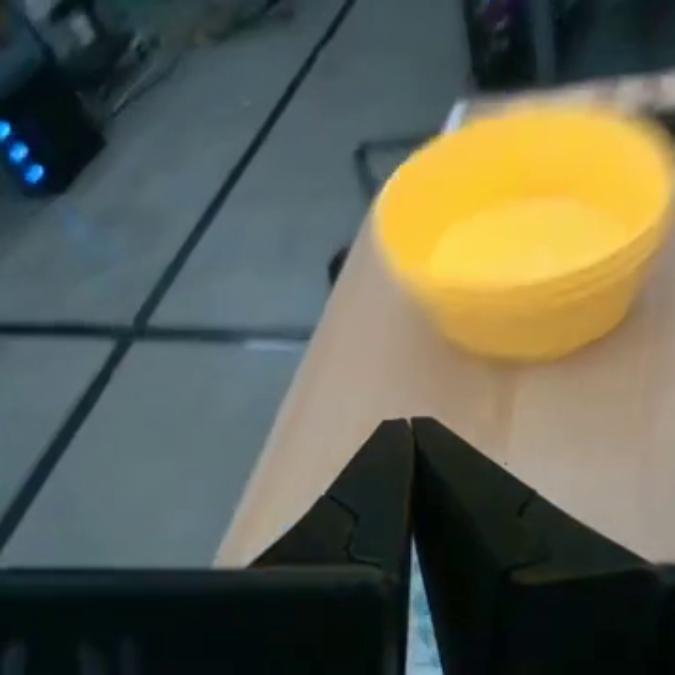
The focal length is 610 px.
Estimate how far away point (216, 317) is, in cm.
198.9
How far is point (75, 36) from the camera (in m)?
3.623
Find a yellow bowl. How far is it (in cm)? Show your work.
Location: (582, 152)
Endpoints: (456, 342), (580, 105)
Size in pixels = sqrt((580 - 456)^2 + (342 - 105)^2) = 267 px
Actual size ≈ 11.9 cm
Depth = focal length * actual size / size in pixels = 610 * 11.9 / 267 = 27.2 cm
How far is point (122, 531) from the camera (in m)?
1.532
